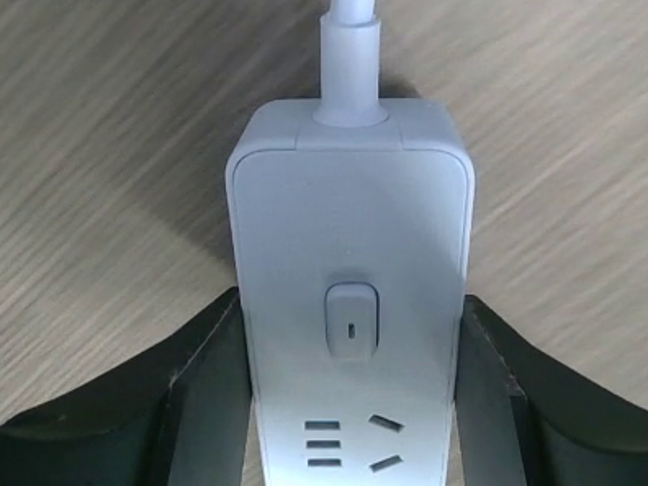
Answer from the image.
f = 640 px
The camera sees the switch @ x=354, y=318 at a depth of 125 millimetres.
